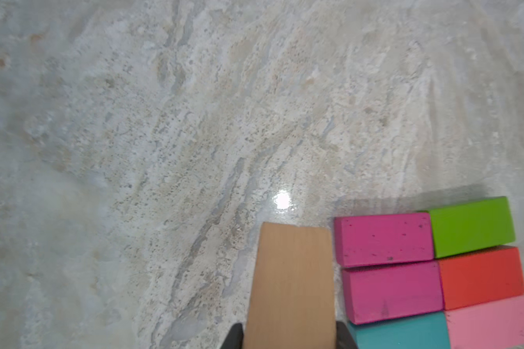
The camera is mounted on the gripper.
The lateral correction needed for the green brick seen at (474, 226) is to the right.
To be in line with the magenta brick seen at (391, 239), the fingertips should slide 2.6in to the right.
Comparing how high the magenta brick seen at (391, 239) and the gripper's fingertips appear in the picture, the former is higher.
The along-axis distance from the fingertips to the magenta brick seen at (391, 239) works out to 2.8in.
